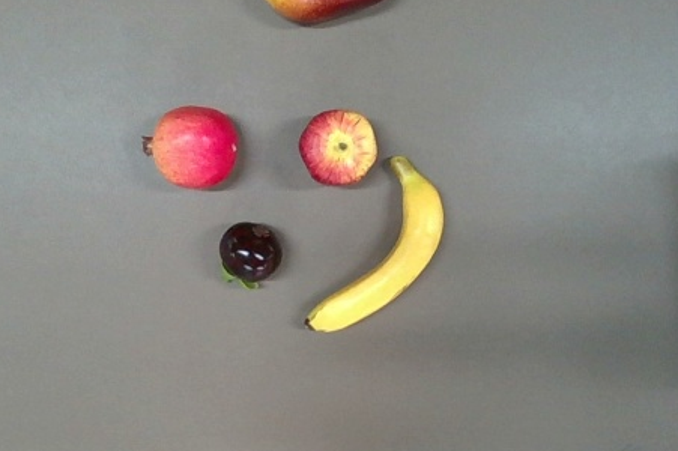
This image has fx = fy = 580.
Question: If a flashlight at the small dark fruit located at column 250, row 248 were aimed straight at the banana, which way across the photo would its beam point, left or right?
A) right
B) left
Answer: A

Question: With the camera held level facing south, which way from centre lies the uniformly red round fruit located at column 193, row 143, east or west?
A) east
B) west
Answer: A

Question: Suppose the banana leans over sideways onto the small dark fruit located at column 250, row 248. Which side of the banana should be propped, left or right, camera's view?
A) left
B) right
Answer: A

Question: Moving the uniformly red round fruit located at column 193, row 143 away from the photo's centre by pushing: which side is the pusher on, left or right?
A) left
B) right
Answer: B

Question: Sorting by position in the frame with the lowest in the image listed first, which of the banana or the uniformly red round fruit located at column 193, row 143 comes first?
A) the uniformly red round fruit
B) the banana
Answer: B

